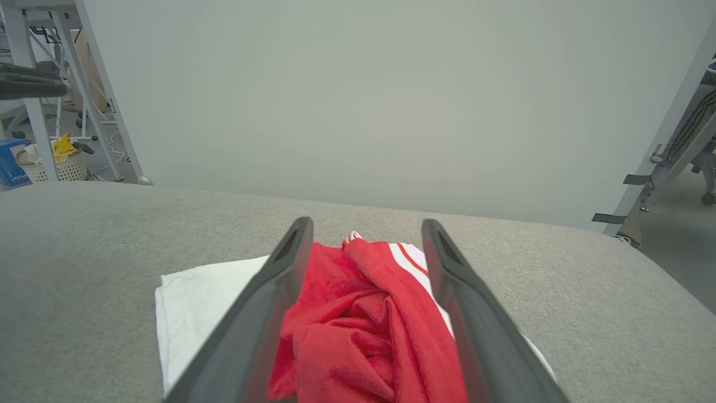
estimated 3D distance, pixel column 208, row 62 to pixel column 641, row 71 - 31.7 inches
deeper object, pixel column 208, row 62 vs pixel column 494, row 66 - Pixel column 208, row 62
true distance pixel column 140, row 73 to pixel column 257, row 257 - 24.4 inches
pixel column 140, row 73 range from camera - 24.4 inches
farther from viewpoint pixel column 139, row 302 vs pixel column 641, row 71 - Pixel column 641, row 71
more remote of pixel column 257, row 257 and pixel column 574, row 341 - Pixel column 257, row 257
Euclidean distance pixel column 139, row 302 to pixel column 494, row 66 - 23.4 inches
